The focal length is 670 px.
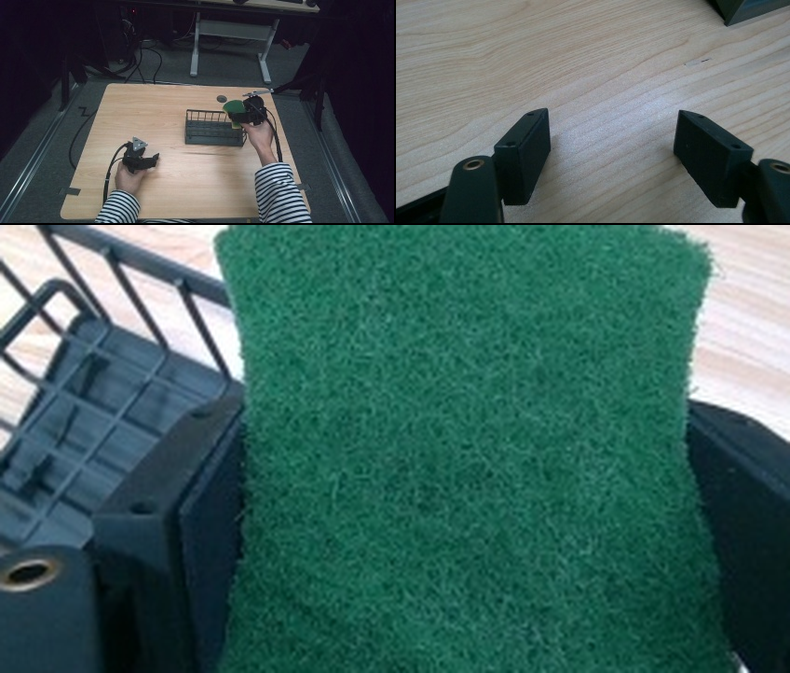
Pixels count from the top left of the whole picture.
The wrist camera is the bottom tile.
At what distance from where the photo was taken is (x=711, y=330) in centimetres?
28.6

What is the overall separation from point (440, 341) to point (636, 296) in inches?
1.02

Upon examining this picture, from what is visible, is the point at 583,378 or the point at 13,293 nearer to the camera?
the point at 583,378

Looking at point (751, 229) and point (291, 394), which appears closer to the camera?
point (291, 394)

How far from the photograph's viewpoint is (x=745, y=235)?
308 mm

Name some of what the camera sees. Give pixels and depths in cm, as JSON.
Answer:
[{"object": "green scouring sponge", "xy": [465, 466], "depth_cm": 7.8}]

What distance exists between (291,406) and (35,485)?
0.204m

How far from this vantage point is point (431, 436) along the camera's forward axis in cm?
7.9

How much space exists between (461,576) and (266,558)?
0.92 inches

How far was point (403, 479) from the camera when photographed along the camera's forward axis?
0.258ft

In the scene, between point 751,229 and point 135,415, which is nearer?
point 135,415

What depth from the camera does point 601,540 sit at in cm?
7.6

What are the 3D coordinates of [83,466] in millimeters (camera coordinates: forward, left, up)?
(223, 104, -6)

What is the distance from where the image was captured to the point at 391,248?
0.083 meters

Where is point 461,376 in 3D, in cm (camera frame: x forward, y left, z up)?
(8.0, -0.8, 0.9)

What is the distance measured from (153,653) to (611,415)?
0.058 metres

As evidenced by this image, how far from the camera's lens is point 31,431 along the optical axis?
0.252 meters

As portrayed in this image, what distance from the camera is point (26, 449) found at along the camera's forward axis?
0.820ft
